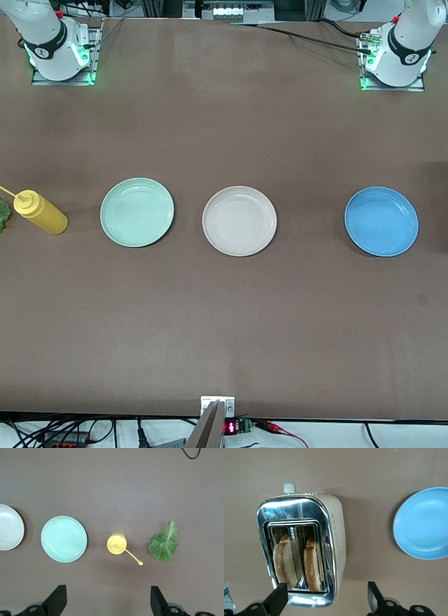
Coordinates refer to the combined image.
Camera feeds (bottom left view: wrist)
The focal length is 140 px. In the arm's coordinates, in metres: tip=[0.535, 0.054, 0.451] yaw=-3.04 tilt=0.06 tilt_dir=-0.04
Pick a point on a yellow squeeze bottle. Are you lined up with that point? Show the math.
Yellow squeeze bottle: pixel (116, 542)
Spot straight below the gripper: (120, 546)
Offset right in the picture ~ -0.011 m
Offset up in the picture ~ 0.013 m
Picture right, in the arm's axes = (cos(yaw), sin(yaw)) = (cos(-3.04), sin(-3.04)) = (-0.995, -0.101)
Picture up, in the arm's axes = (-sin(yaw), cos(yaw)) = (0.101, -0.995)
Move = offset right * picture right + offset up * picture up = -0.011 * (-0.995, -0.101) + 0.013 * (0.101, -0.995) = (0.012, -0.012) m
Goal = tip + move = (0.535, 0.054) + (0.012, -0.012) = (0.547, 0.042) m
Length of the move = sqrt(0.012**2 + (-0.012)**2) = 0.017 m
Lined up (within 0.02 m)? 0.017 < 0.02, so yes
